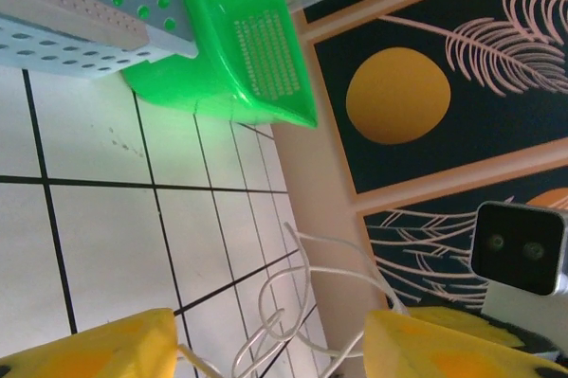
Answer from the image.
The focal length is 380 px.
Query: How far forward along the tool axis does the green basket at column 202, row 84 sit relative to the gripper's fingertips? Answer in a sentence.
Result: Ignoring sideways offset, the green basket at column 202, row 84 is ahead of the fingertips along the gripper's pointing direction by 211 millimetres.
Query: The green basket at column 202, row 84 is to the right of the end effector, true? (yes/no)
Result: no
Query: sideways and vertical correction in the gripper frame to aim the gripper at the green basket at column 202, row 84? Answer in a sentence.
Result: The sideways and vertical offset from the gripper's axis to the green basket at column 202, row 84 is 47 millimetres to the left and 21 millimetres up.
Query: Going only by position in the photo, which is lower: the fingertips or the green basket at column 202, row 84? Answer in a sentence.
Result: In the photo, the fingertips appear lower than the green basket at column 202, row 84.
